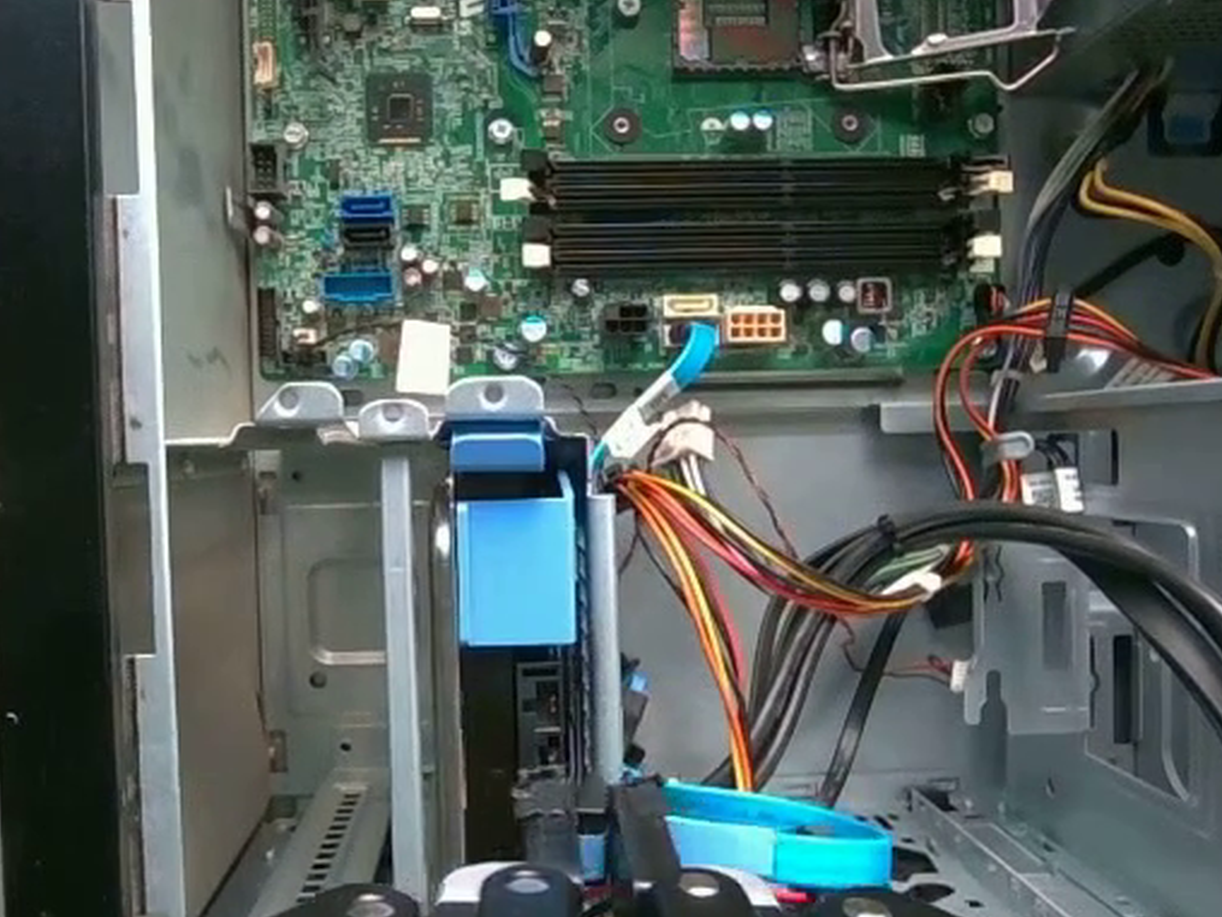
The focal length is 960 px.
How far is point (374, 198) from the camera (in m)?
0.303
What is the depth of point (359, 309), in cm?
30.7
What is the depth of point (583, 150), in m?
0.310
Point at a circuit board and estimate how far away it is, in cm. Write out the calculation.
Pixel: (609, 37)
Endpoints: (251, 131), (997, 131)
Span in the image = 997 - 251 = 746 px
Actual span ~ 24.5 cm
Depth = focal length * actual span / span in the image = 960 * 24.5 / 746 = 31.5 cm
